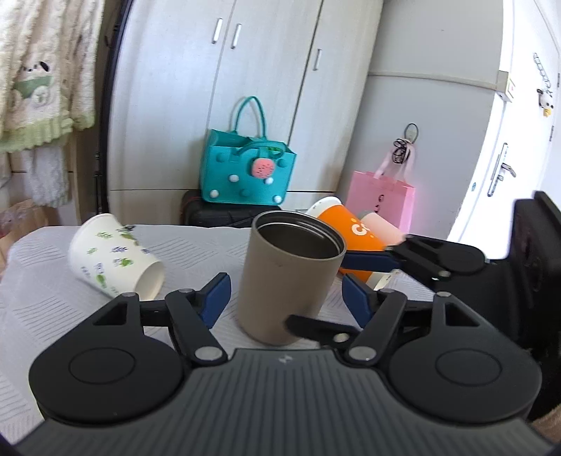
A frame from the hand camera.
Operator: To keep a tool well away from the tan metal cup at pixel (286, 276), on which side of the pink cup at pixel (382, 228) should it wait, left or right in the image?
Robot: right
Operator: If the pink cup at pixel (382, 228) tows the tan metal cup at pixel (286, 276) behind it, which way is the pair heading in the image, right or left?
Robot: right
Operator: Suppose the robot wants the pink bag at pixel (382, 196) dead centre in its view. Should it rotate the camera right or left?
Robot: right
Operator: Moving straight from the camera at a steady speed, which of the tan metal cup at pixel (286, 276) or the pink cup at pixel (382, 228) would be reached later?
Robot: the pink cup
